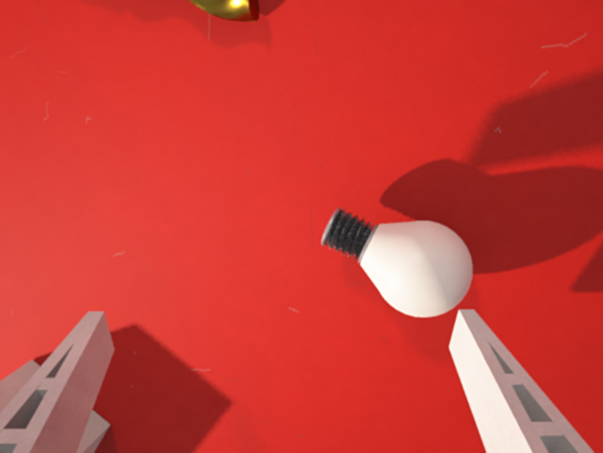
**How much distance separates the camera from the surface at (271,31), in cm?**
The camera is 12.9 centimetres from the surface at (271,31).

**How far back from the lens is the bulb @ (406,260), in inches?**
Looks like 4.5 inches.

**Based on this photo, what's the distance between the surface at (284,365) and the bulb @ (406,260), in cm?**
Around 7.4 centimetres.

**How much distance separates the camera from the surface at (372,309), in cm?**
The depth is 14.7 centimetres.

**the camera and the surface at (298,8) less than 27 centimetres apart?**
Yes.

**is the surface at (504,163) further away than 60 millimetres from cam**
Yes.

